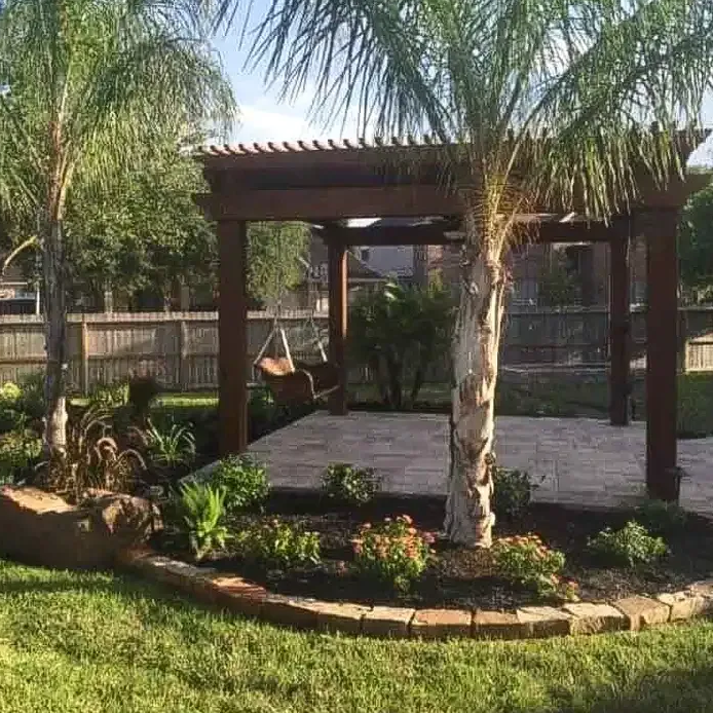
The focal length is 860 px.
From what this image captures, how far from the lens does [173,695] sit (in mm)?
3147

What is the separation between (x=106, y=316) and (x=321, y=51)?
11.7m

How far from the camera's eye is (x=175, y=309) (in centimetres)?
2389

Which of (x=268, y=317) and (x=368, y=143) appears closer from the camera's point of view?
(x=368, y=143)

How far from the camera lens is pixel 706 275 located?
18610 millimetres

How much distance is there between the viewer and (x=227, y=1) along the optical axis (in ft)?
13.0

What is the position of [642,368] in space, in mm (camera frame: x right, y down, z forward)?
(5544, 229, 16585)

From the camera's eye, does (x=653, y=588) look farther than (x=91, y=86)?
No

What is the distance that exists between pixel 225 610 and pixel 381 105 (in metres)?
2.50

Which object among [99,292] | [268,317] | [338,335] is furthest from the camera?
[99,292]

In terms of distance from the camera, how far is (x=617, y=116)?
4.32 m

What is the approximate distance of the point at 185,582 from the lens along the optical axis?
4.23 metres

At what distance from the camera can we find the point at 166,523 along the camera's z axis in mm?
5031

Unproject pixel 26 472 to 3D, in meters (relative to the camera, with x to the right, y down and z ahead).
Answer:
(-2.47, 0.86, 6.43)

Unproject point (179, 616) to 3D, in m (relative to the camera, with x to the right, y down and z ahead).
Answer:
(-0.80, 1.18, 3.88)

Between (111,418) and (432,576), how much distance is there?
167 inches

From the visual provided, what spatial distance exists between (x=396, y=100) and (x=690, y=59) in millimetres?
1450

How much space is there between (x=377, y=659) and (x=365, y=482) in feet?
7.30

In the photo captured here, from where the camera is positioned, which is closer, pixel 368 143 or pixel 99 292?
pixel 368 143

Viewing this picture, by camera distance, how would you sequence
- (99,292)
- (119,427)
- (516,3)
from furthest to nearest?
(99,292), (119,427), (516,3)

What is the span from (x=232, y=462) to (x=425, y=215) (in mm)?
2233

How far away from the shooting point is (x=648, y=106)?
4298 mm

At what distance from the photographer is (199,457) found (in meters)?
7.56
